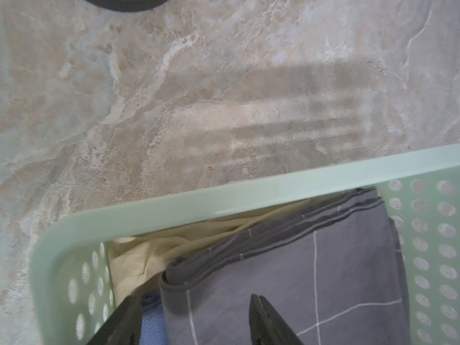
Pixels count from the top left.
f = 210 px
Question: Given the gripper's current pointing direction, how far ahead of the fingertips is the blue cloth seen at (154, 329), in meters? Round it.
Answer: 0.01 m

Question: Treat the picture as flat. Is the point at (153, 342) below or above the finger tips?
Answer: below

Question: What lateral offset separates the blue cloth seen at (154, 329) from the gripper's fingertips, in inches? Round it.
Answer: left 1 in

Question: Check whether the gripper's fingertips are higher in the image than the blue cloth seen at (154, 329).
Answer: yes

